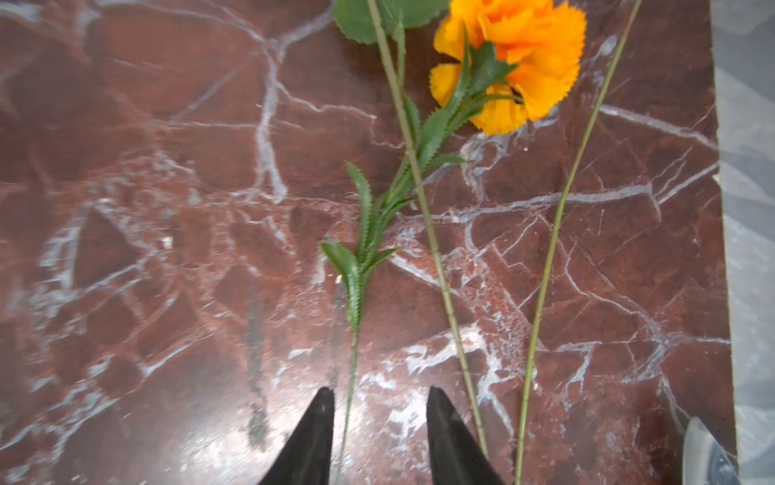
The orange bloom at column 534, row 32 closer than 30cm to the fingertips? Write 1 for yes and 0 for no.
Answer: 1
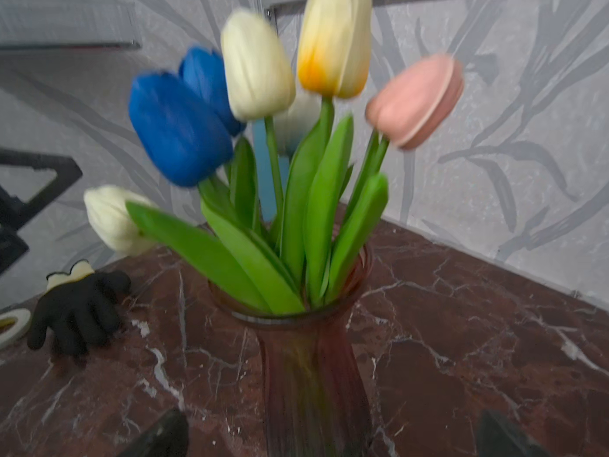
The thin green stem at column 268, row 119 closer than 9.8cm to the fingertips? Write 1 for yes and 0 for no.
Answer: 0
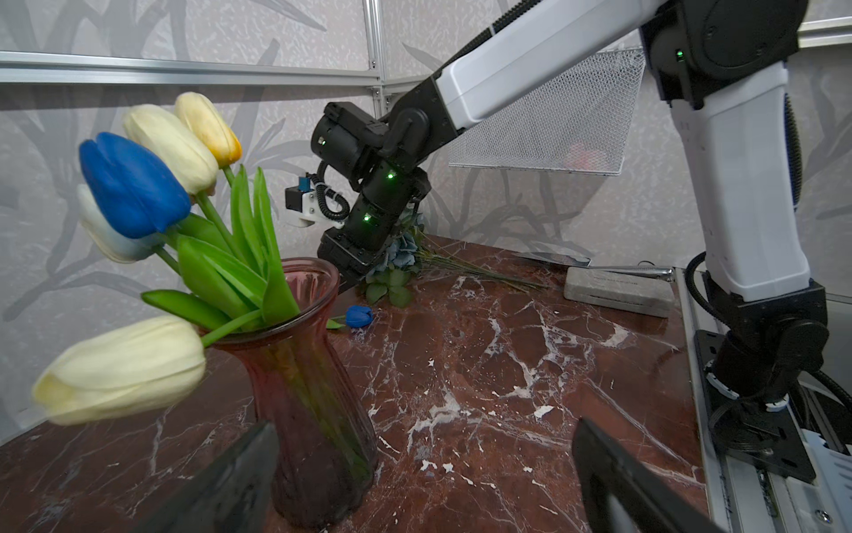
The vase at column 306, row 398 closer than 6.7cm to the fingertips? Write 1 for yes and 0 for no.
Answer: 0
